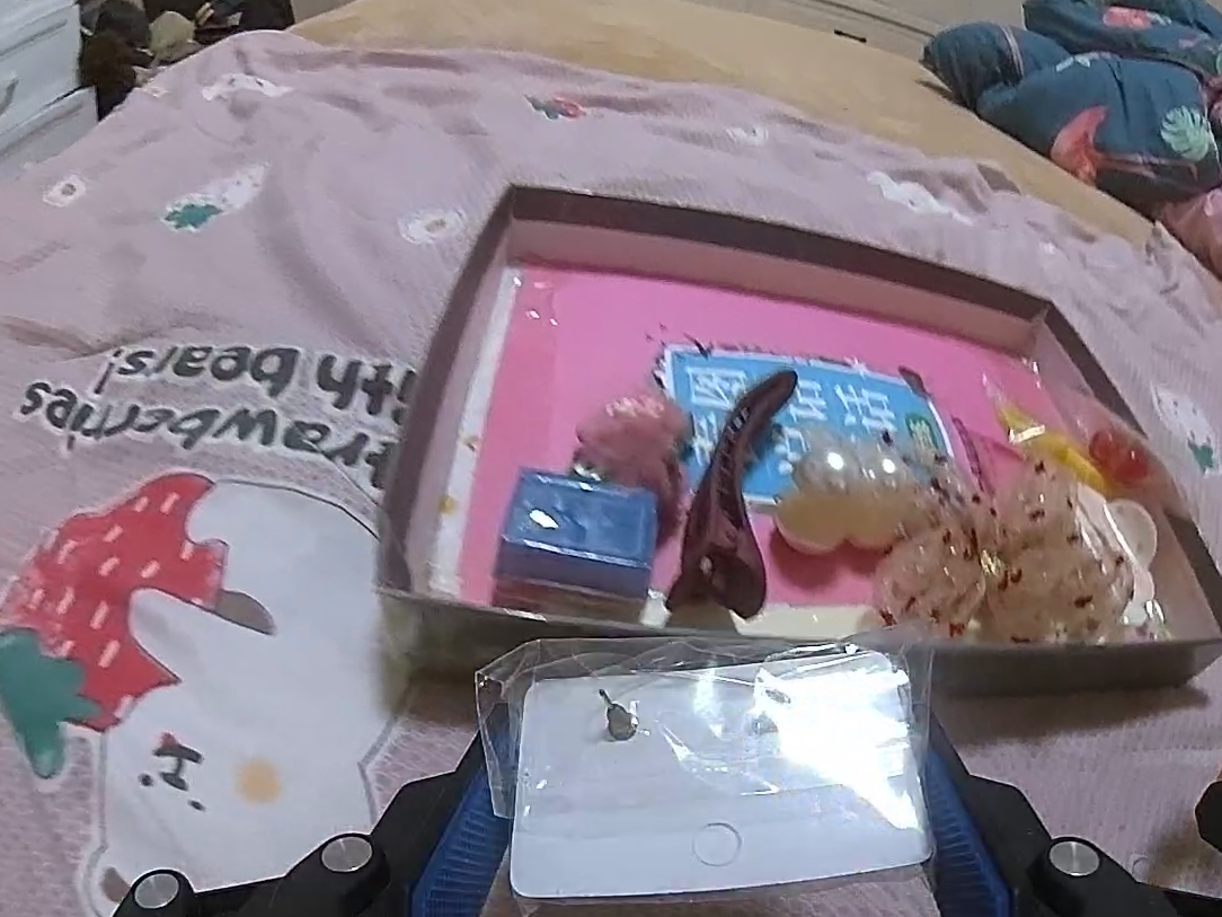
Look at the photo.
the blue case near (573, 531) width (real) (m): 0.042
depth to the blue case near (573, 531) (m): 0.184
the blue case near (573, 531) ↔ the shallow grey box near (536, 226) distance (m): 0.189
